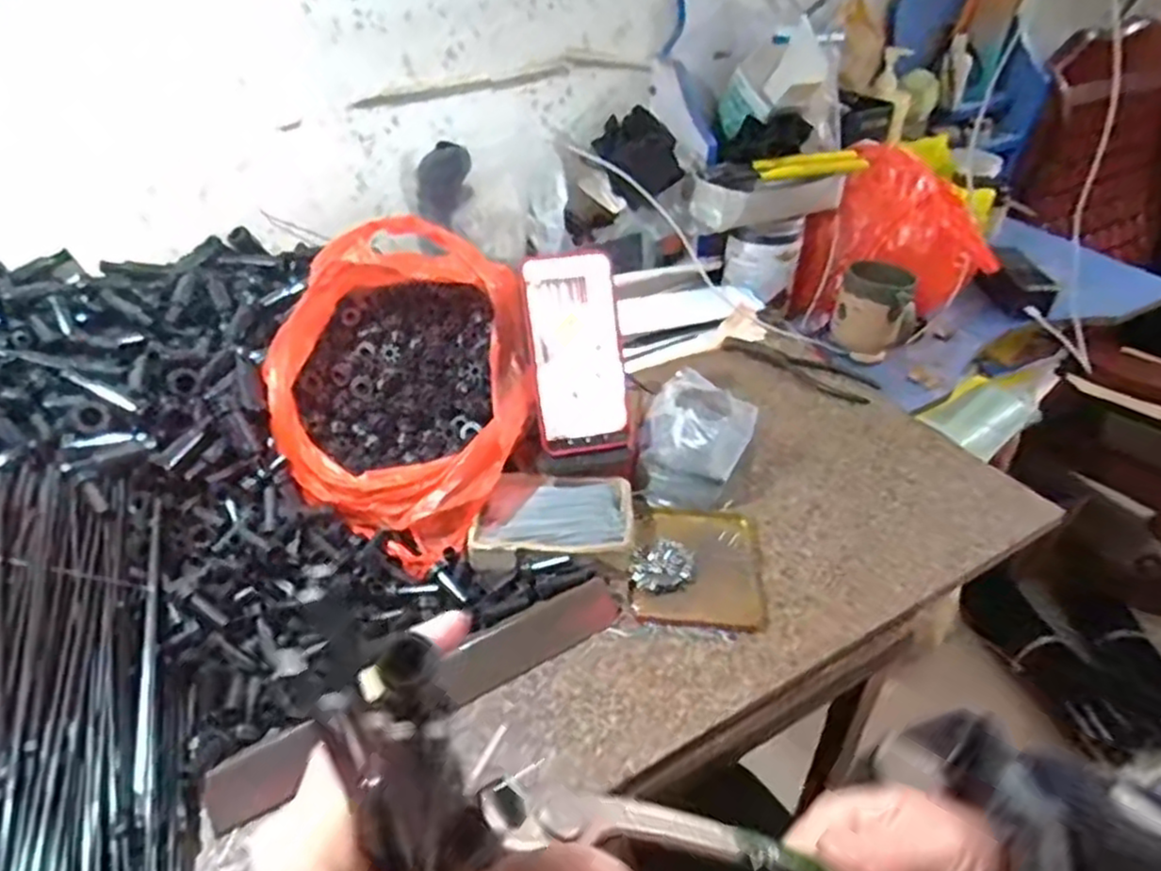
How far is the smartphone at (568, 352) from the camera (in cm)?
61.1
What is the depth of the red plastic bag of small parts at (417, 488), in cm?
61.3
